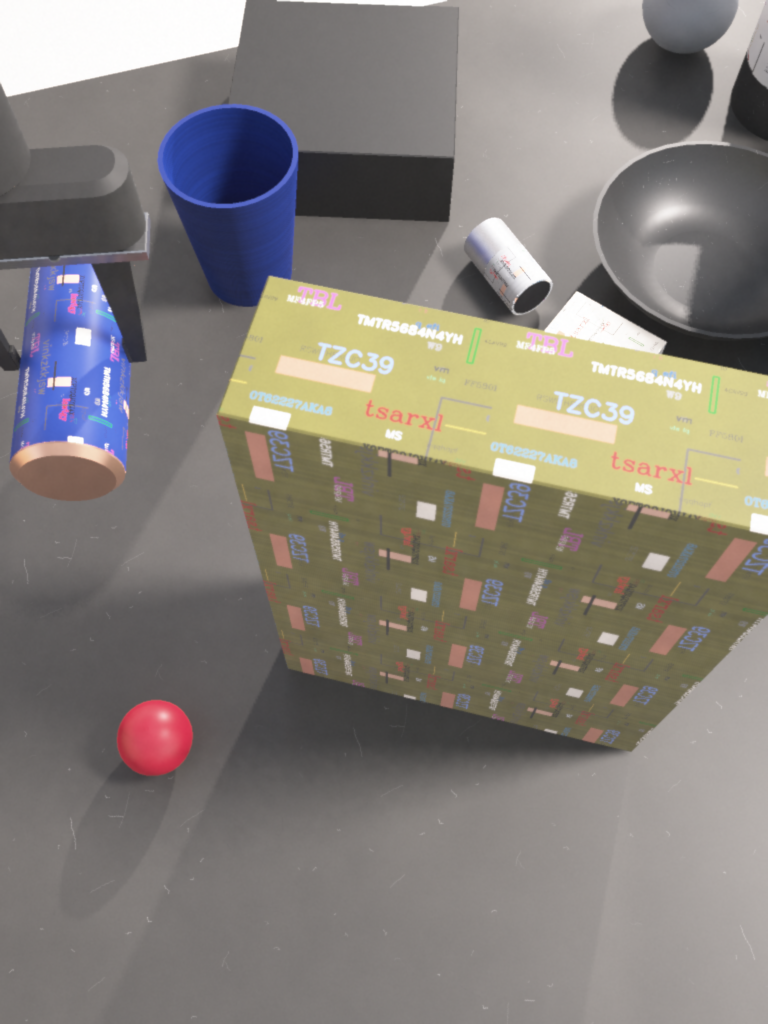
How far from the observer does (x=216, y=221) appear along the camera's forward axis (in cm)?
60.2

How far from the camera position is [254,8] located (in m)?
0.735

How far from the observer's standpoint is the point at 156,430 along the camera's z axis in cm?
64.9

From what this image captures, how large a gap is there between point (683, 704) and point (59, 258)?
0.404 m

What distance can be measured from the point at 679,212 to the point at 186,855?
0.544 meters

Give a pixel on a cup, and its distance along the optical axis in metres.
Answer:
(232, 173), 0.666 metres

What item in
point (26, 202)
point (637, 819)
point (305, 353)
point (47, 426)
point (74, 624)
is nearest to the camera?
point (305, 353)

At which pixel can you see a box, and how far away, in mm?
[358,102], 693 mm

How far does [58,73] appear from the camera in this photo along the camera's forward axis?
1995mm

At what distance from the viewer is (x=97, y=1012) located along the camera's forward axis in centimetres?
50.1

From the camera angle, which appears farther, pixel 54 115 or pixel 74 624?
pixel 54 115

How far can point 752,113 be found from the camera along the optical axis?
755 millimetres

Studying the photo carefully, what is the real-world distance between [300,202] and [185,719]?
0.380 m

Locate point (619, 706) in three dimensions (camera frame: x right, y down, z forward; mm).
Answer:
(116, 96, 493)

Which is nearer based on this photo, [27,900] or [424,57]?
[27,900]

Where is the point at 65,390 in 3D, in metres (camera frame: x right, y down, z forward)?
(-0.149, -0.057, 0.469)

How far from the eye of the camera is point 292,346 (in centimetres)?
34.0

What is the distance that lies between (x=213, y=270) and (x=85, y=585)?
221 millimetres

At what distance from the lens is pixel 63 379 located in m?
0.472
